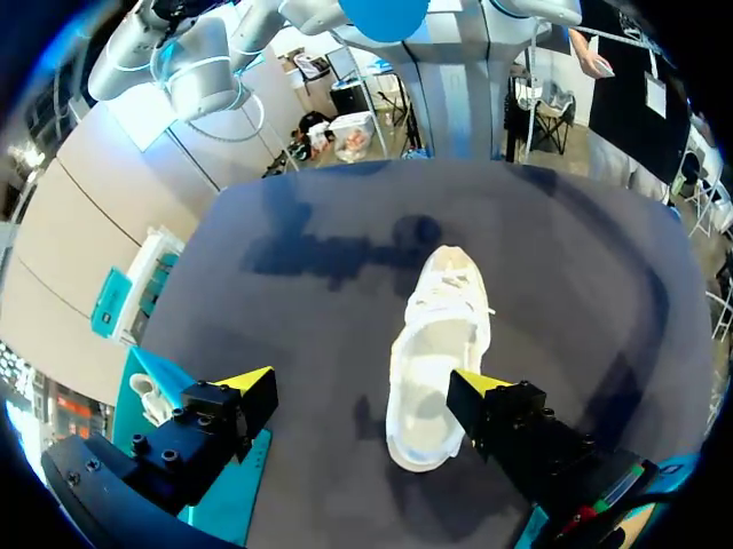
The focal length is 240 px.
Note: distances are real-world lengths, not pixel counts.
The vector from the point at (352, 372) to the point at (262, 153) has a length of 254.3 centimetres.
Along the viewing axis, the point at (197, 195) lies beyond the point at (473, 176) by 118.0 centimetres.
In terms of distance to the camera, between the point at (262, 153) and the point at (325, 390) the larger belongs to the point at (262, 153).
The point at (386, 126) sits 222.7 centimetres from the camera.
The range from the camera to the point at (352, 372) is 33.0 centimetres.
